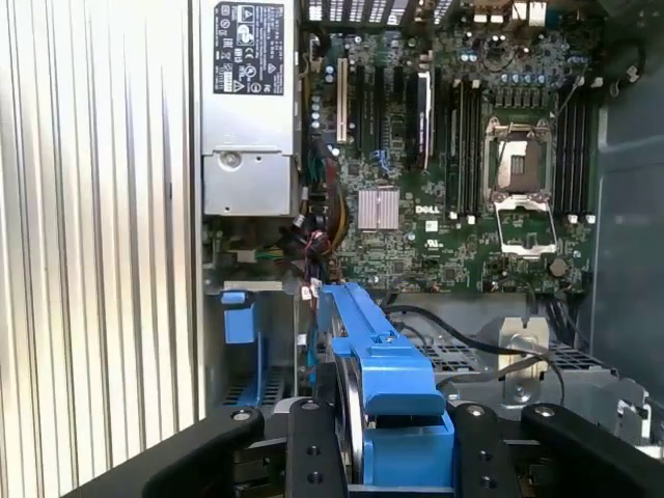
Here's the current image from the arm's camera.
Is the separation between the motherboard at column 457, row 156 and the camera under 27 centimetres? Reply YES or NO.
NO
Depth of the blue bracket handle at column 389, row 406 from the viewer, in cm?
9.4
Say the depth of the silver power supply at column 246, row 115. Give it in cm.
29.2
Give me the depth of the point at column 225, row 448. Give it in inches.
3.5
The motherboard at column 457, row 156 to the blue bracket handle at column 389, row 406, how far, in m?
0.396
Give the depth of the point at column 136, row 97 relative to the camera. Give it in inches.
17.8
